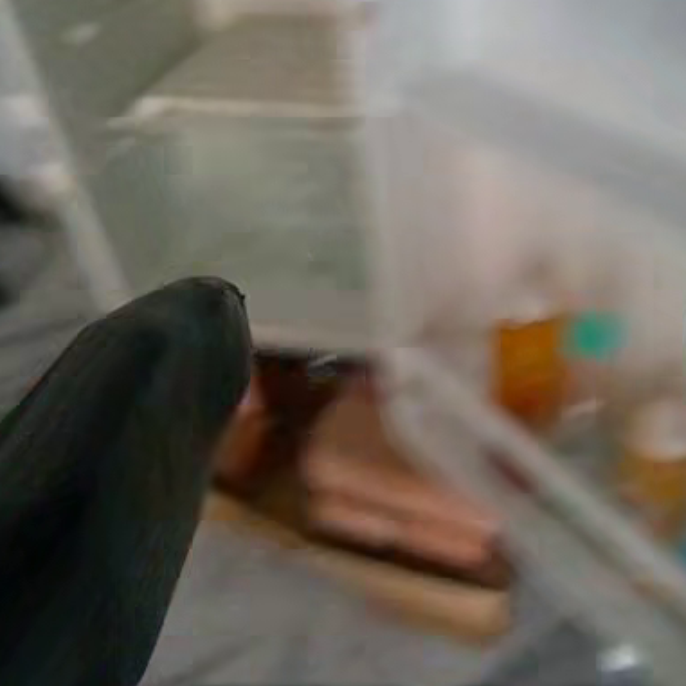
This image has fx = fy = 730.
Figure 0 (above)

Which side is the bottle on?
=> Right
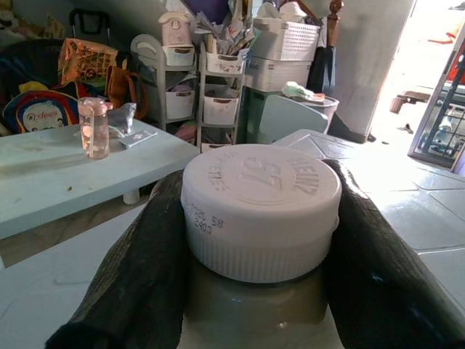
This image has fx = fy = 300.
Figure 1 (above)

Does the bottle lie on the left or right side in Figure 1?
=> Left
